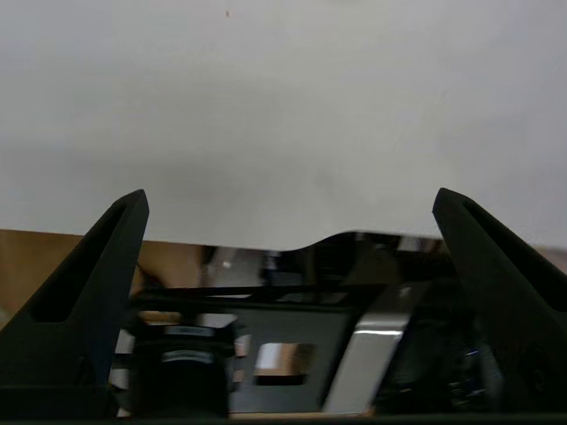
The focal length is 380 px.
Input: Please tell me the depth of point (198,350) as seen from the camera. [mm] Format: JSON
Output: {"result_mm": 330}
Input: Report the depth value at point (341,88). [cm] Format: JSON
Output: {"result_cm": 26.5}
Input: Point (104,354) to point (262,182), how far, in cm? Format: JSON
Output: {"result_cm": 21.0}
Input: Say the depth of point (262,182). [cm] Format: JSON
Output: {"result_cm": 28.5}
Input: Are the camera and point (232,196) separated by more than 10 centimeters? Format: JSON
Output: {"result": true}
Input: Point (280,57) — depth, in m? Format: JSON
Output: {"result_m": 0.249}
